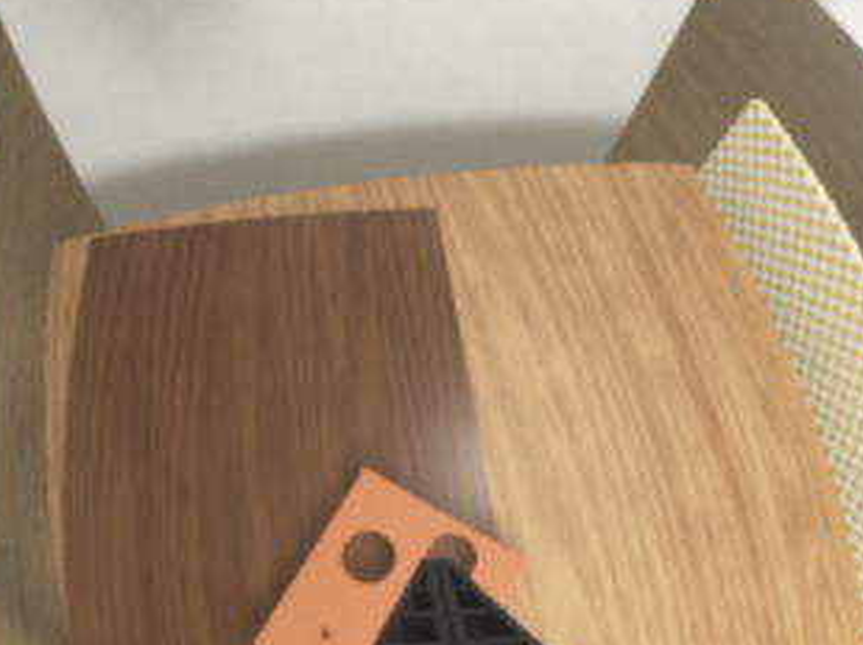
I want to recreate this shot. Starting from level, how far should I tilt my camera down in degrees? about 62 degrees
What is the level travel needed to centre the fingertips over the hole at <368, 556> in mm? about 14 millimeters
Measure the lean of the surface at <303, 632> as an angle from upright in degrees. about 90 degrees
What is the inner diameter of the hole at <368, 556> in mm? about 38 millimeters
